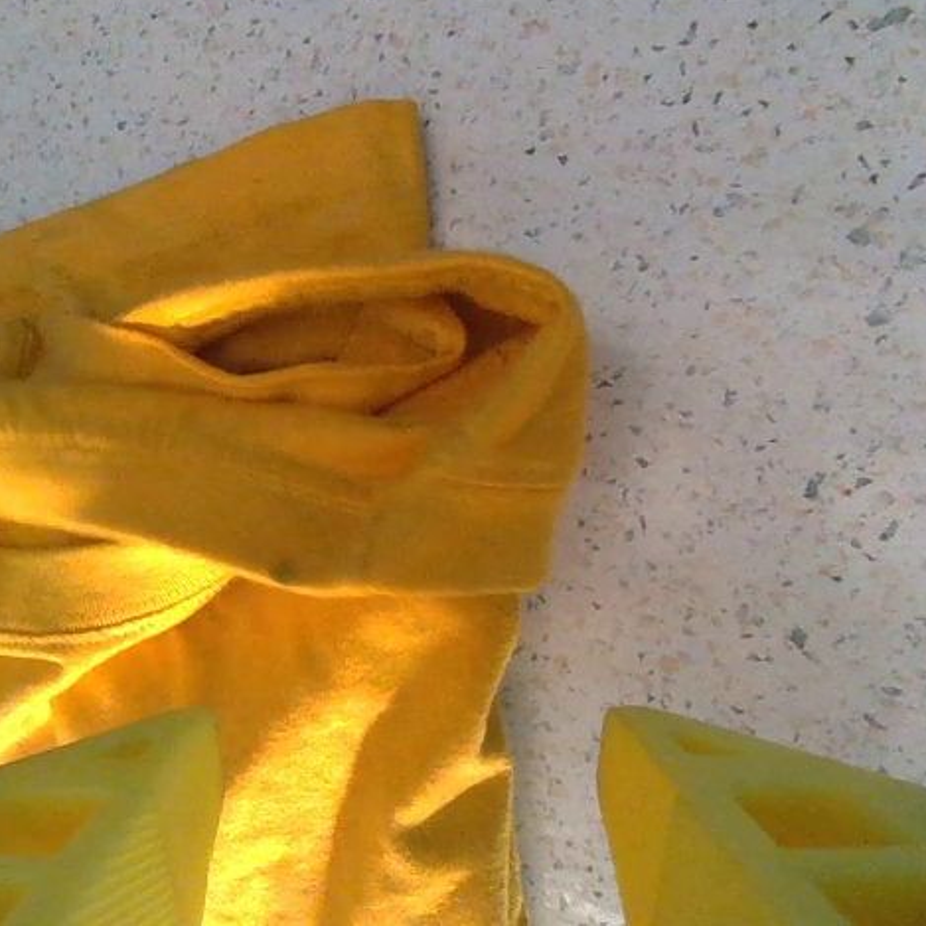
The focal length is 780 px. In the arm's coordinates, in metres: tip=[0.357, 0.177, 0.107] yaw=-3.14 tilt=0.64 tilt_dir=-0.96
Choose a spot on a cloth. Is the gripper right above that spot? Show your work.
Cloth: at (239, 443)
Where the gripper would land: (568, 626)
Error right in the image ≈ -0.063 m
Error up in the image ≈ 0.042 m
Image right, in the arm's axes = (cos(yaw), sin(yaw)) = (cos(-3.14), sin(-3.14)) = (-1.000, -0.002)
Image up, in the arm's axes = (-sin(yaw), cos(yaw)) = (0.002, -1.000)
Move = error right × image right + error up × image up = -0.063 × (-1.000, -0.002) + 0.042 × (0.002, -1.000) = (0.063, -0.042) m
Target = tip + move = (0.357, 0.177) + (0.063, -0.042) = (0.420, 0.135) m
Distance to move = √(0.063² + (-0.042)²) = 0.076 m
Lined up (within 0.02 m)? 0.076 ≥ 0.02, so no
